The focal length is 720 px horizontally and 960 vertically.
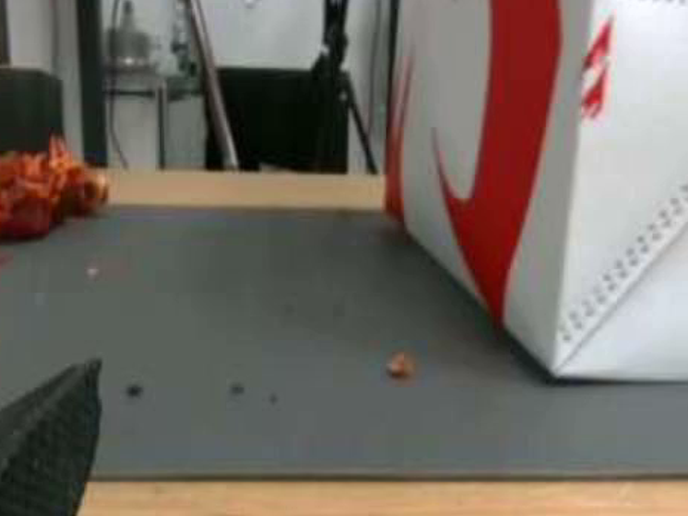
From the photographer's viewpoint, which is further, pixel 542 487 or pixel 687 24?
pixel 687 24

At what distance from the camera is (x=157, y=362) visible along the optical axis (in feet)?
0.822

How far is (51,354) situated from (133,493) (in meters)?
0.104

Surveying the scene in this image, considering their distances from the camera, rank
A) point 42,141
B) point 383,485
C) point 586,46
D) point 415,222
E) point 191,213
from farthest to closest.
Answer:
point 42,141, point 191,213, point 415,222, point 586,46, point 383,485

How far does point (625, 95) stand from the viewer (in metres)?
0.229

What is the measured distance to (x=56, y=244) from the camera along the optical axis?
433 millimetres

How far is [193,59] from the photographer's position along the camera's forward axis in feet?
8.937

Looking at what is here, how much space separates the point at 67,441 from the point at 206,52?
267.1 cm

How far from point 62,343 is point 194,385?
0.065 metres

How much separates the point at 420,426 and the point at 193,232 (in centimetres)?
29.9

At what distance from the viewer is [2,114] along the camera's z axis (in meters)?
0.693

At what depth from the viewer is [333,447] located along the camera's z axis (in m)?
0.194

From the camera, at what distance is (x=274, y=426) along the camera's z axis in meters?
0.207

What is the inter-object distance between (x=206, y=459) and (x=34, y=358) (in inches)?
3.83

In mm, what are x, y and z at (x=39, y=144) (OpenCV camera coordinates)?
(-302, -83, 719)

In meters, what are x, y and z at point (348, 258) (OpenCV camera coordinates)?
(0.002, 0.001, 0.416)

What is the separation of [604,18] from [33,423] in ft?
0.625

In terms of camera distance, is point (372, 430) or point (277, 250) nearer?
point (372, 430)

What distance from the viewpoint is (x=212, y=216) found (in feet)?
1.780

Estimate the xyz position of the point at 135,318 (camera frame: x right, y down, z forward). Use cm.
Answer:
(-8.7, 1.9, 29.8)

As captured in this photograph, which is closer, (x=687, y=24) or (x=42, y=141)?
(x=687, y=24)

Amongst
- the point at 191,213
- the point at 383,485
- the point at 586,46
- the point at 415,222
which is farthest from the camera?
the point at 191,213

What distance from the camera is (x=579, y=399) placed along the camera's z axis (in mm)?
231
